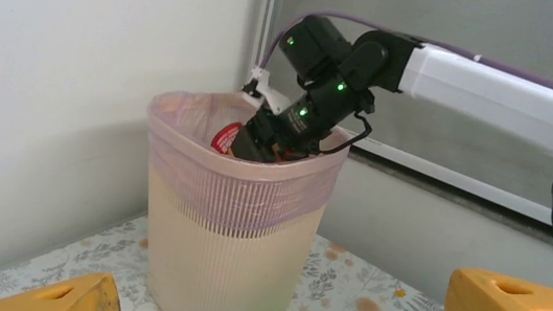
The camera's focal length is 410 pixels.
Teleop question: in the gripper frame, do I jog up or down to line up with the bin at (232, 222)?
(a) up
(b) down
b
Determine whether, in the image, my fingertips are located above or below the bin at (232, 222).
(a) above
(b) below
b
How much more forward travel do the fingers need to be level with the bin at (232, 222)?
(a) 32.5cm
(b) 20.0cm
a
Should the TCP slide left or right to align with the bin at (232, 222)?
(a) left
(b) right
a
